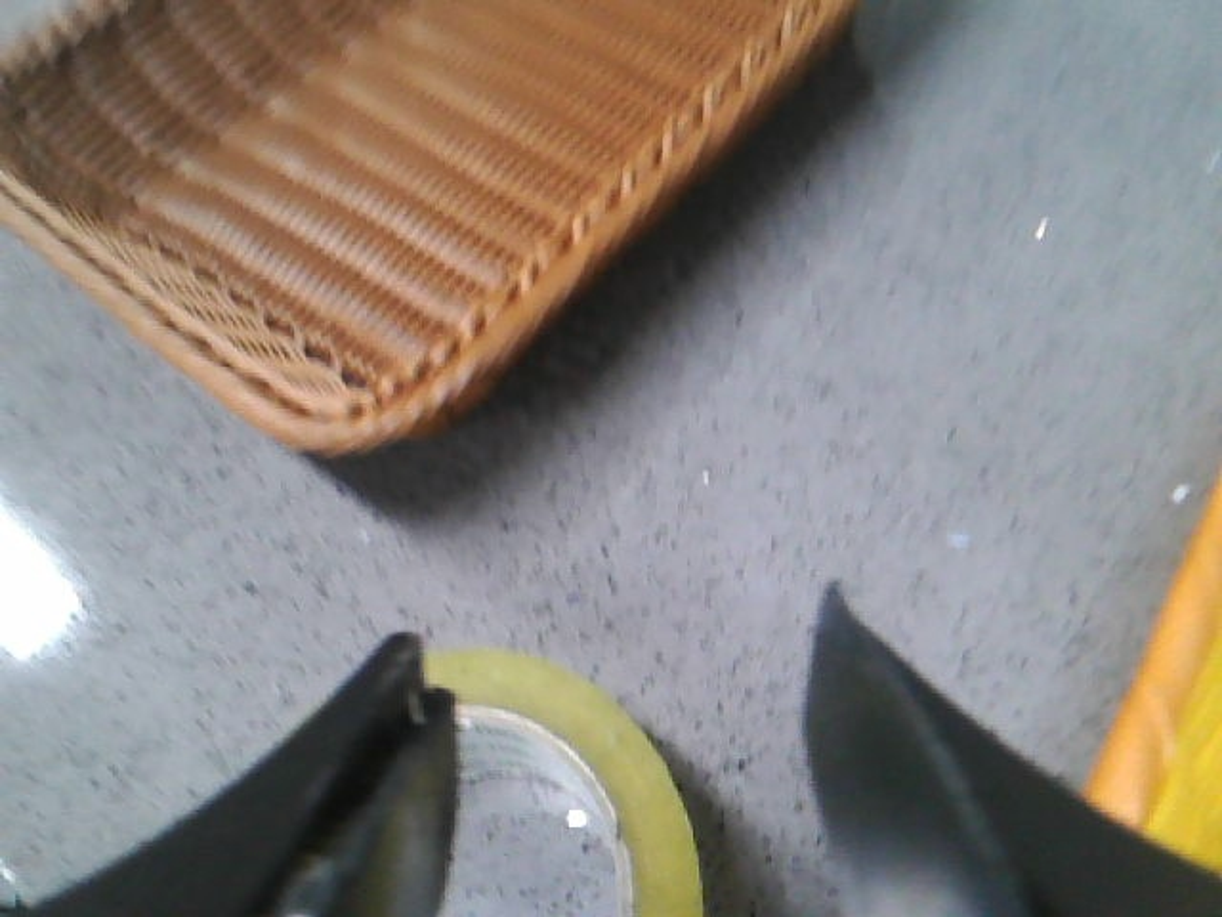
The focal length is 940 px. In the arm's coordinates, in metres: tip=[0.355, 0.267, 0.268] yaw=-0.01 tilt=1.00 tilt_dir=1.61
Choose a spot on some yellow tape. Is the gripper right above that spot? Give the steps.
Yellow tape: pixel (524, 686)
Going straight down, the gripper lands at: (670, 880)
Gap right in the image ~ -0.031 m
Gap up in the image ~ 0.042 m
Image right, in the arm's axes = (cos(yaw), sin(yaw)) = (cos(-0.01), sin(-0.01)) = (1.000, -0.010)
Image up, in the arm's axes = (-sin(yaw), cos(yaw)) = (0.010, 1.000)
Move = gap right * image right + gap up * image up = -0.031 * (1.000, -0.010) + 0.042 * (0.010, 1.000) = (-0.031, 0.042) m
Target = tip + move = (0.355, 0.267) + (-0.031, 0.042) = (0.324, 0.309) m
Distance to move = sqrt((-0.031)**2 + 0.042**2) = 0.052 m
Lined up (within 0.02 m)? 0.052 >= 0.02, so no
